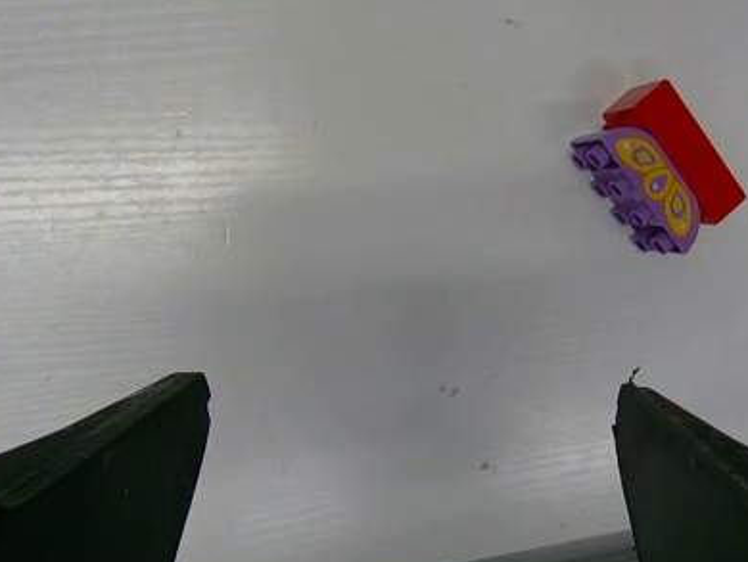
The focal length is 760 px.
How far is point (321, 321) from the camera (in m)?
0.32
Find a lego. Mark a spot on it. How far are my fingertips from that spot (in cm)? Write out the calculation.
Where the fingertips would meet: pixel (406, 396), depth ≈ 14.9 cm
Lego: pixel (653, 200), depth ≈ 31.2 cm
Ahead = object depth - fingertip depth = 31.2 - 14.9 = 16.3 cm
Right of the fingertips ≈ 9.5 cm
Down from the fingertips ≈ -6.3 cm
Total distance = √(ahead² + right² + down²) = √(16.3² + 9.5² + (-6.3)²) = 19.9 cm
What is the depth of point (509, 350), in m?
0.34
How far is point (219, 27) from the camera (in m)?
0.29
